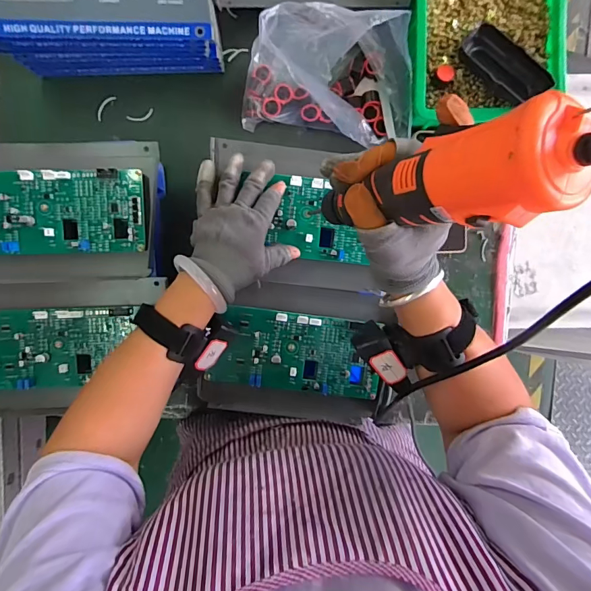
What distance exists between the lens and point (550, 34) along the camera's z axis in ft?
1.580

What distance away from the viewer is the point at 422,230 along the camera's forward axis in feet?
0.876

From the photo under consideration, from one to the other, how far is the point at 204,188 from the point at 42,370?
0.270m

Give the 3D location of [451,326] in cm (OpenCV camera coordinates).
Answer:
(12.6, 2.5, 33.1)

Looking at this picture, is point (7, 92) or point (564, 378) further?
point (564, 378)

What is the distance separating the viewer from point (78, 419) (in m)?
0.338

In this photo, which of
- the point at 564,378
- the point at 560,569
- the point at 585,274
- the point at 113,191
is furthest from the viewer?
the point at 564,378

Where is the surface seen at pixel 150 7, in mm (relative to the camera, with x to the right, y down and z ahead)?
(-147, -291, 413)

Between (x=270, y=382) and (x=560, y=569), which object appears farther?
(x=270, y=382)

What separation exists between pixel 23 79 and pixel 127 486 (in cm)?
52.1

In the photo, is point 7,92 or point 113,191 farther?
point 7,92

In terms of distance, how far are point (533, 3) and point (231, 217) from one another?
0.447 meters

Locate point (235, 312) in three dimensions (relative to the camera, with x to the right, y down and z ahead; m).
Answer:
(-0.067, 0.019, 0.458)

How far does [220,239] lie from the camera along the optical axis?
15.13 inches

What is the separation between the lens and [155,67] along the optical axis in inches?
19.89

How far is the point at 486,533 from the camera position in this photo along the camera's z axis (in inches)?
10.60

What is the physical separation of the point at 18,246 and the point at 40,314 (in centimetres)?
7.6

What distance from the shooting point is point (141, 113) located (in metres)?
0.531

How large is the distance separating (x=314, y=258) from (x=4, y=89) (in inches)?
18.02

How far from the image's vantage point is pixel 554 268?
3.264ft

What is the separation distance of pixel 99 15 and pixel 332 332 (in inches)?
15.97

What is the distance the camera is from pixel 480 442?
0.332 m

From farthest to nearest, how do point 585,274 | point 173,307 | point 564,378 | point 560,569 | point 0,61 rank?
point 564,378 > point 585,274 > point 0,61 > point 173,307 > point 560,569
